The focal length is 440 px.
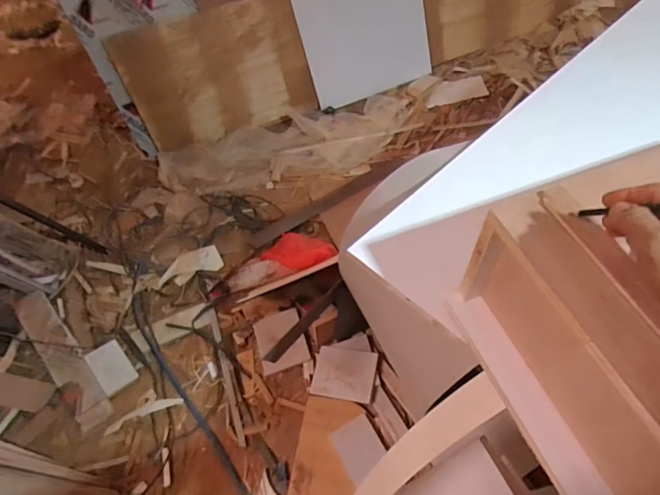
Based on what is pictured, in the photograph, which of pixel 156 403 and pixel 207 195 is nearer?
pixel 156 403

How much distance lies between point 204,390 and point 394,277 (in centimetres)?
90.8

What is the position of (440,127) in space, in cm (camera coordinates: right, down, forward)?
(52.3, -56.7, 202.7)

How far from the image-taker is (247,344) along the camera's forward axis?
1.456m

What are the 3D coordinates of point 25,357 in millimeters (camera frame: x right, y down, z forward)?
(-915, 333, 1403)

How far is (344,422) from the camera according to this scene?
127.2cm

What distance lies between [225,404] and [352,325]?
451 mm

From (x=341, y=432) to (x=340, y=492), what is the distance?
5.87 inches

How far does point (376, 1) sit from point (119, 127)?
134.8cm

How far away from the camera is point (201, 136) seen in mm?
1998

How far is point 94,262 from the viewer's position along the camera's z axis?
1.651 meters

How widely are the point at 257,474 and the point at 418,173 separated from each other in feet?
3.080

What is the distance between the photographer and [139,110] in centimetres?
189.2

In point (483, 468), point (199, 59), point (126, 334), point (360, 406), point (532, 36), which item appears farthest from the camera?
point (532, 36)

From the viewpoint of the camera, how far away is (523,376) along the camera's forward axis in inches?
21.08

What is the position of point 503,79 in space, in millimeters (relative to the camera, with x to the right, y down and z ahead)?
(880, -847, 2138)

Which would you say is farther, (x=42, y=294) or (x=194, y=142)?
(x=194, y=142)

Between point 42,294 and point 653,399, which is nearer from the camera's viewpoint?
point 653,399

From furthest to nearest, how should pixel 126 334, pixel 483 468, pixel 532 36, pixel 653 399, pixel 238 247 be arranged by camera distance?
1. pixel 532 36
2. pixel 238 247
3. pixel 126 334
4. pixel 483 468
5. pixel 653 399

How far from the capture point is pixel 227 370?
1.409 metres

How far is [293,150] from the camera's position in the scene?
1.963m

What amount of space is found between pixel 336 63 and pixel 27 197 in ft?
4.693

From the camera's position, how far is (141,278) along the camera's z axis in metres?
1.623
